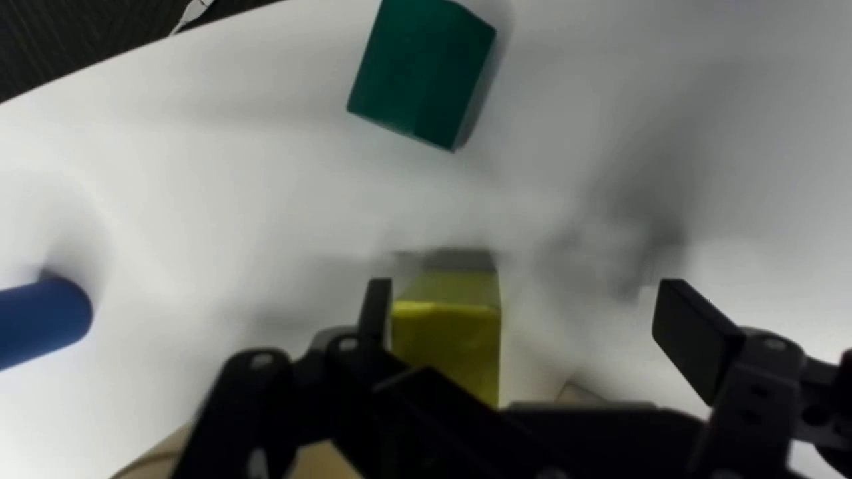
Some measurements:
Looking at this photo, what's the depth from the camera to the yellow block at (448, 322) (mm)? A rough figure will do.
Roughly 135 mm.

